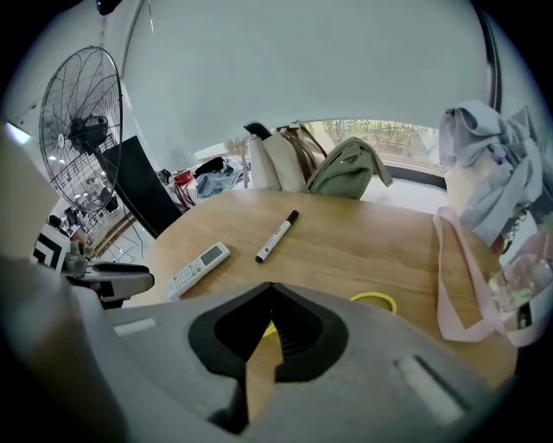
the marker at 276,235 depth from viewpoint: 255 mm
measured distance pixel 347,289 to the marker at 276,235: 155 mm
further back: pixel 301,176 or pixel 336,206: pixel 301,176
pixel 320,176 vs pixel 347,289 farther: pixel 320,176
